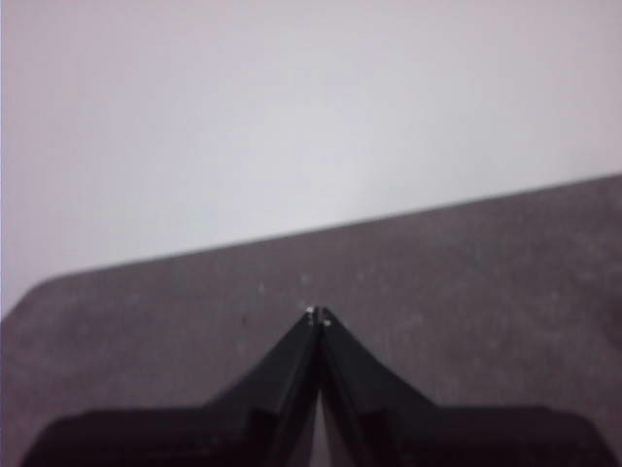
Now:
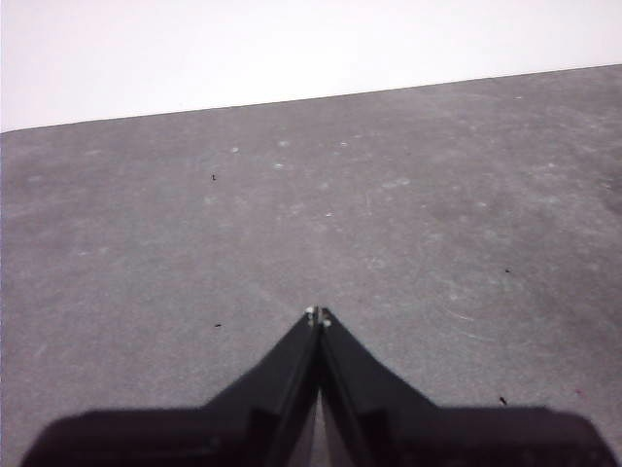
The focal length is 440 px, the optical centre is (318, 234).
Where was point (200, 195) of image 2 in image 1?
[233, 345]
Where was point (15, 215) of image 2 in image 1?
[67, 376]
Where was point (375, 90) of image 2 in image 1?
[384, 217]
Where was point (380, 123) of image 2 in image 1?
[391, 254]
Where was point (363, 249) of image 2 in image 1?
hidden
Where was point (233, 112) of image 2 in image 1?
[257, 248]
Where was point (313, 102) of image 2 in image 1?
[328, 233]
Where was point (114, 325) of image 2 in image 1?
out of view
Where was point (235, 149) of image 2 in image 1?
[261, 290]
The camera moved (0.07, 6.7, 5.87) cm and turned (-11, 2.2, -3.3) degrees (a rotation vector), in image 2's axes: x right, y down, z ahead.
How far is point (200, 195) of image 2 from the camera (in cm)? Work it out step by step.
Same point in image 1: (233, 345)
Lens distortion: small
Corrected for the turn = (233, 345) rotated by (11, -2.2, 3.3) degrees = (214, 253)
Disparity in y = 253 - 195 = 58 px
Pixels from centre = 253 - 234 = 19 px
Depth = (focal length × move down - pixels from centre × move ahead) / disparity = (440 × 6.7 - 19 × 5.87) / 58 = (2948 - 111.53) / 58 = 2836.47 / 58 = 48.9 cm
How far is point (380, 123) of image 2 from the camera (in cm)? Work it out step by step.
Same point in image 1: (391, 254)
Lens distortion: small
Corrected for the turn = (391, 254) rotated by (11, -2.2, 3.3) degrees = (375, 173)
Disparity in y = 173 - 123 = 50 px
Pixels from centre = 173 - 234 = -61 px
Depth = (focal length × move down - pixels from centre × move ahead) / disparity = (440 × 6.7 - (-61) × 5.87) / 50 = (2948 - (-358.07)) / 50 = 3306.07 / 50 = 66.1 cm
